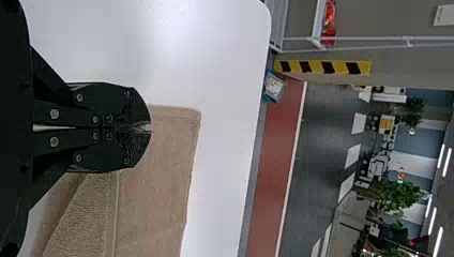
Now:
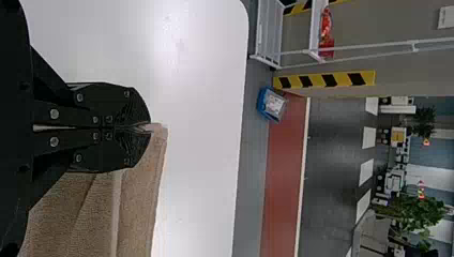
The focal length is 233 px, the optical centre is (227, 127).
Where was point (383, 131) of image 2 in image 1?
[373, 118]
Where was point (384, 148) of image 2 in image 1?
[372, 134]
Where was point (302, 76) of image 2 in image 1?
[302, 61]
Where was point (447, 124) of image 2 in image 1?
[434, 115]
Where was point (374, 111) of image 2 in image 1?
[366, 99]
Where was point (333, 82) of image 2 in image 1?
[331, 70]
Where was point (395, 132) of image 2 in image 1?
[384, 119]
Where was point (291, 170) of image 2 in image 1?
[284, 150]
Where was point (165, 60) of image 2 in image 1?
[211, 56]
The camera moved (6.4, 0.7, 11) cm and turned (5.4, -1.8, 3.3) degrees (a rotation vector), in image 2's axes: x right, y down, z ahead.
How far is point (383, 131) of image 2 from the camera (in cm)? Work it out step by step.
In image 1: (373, 118)
Lens distortion: small
With the camera's turn undone = (373, 118) rotated by (-5.4, 1.8, -3.3) degrees = (383, 131)
Disparity in x = 383 - 383 = 0 px, too small to triangulate
Depth by eye ≈ 811.8 cm
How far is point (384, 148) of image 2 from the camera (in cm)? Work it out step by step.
In image 1: (372, 134)
Lens distortion: small
With the camera's turn undone = (372, 134) rotated by (-5.4, 1.8, -3.3) degrees = (384, 148)
Disparity in x = 384 - 384 = 0 px, too small to triangulate
Depth by eye ≈ 875.8 cm
